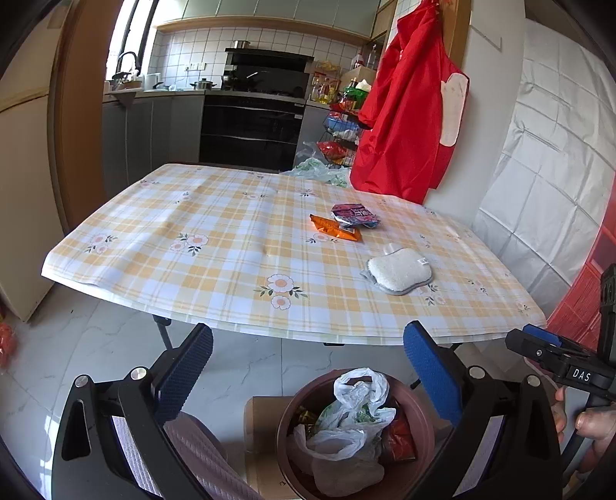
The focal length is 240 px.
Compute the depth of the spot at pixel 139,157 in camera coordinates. approximately 52.7 in
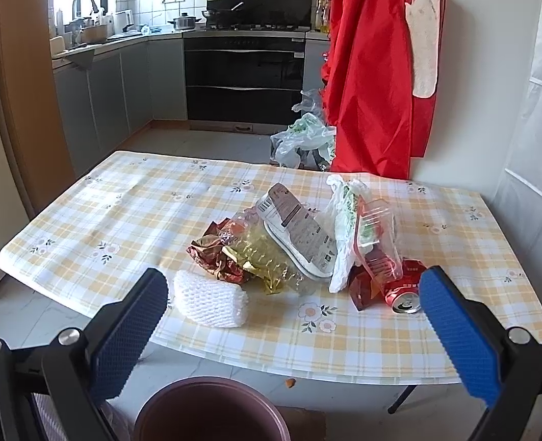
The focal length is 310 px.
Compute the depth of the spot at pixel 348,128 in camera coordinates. approximately 30.5 in
